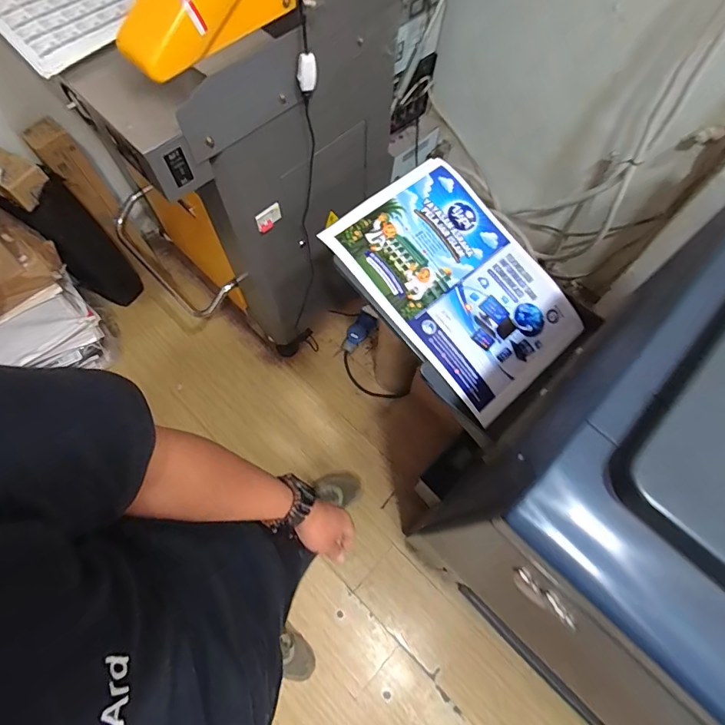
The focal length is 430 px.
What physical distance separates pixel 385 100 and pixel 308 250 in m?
0.397

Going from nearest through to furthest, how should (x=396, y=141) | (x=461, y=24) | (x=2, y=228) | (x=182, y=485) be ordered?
1. (x=182, y=485)
2. (x=2, y=228)
3. (x=461, y=24)
4. (x=396, y=141)

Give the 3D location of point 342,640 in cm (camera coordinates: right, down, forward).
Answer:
(-5.6, 79.2, 121.5)

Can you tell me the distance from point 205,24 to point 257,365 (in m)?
1.084

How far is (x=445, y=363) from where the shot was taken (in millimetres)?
795

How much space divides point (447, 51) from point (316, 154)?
915 millimetres

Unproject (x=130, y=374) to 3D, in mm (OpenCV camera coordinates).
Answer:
(-821, 42, 1509)

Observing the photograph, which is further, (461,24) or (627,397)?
(461,24)

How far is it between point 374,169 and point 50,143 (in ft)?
3.000

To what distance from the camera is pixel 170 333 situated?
1.599 metres

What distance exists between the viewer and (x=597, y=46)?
1.170m

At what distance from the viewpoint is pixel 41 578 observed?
0.573ft

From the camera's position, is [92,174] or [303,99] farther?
[92,174]

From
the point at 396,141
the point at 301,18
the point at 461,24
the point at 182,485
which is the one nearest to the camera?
the point at 182,485

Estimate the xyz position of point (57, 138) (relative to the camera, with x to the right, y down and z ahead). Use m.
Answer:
(-0.863, -0.633, 1.207)

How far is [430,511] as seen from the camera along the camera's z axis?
46.02 inches

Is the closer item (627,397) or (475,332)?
(627,397)

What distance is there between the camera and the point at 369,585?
1264mm

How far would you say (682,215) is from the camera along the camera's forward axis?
47.11 inches

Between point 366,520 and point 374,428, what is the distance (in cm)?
29.9

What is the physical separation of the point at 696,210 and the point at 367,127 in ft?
2.957

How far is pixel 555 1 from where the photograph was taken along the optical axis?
3.838 feet

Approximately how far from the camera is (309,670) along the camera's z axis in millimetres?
1145
